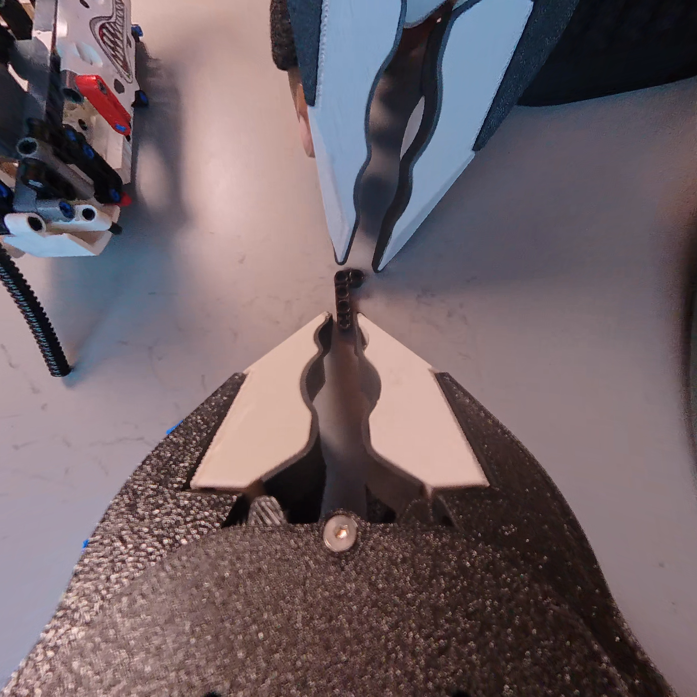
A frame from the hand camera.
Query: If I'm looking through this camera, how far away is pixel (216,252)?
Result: Around 15.9 centimetres.
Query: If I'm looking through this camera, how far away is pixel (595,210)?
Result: Around 16.9 centimetres.
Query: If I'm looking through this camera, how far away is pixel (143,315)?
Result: Around 15.2 centimetres.
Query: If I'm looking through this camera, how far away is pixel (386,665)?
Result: Around 3.9 centimetres.
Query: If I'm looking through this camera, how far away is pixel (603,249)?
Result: Around 16.6 centimetres.
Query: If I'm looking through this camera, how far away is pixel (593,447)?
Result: Around 14.8 centimetres.
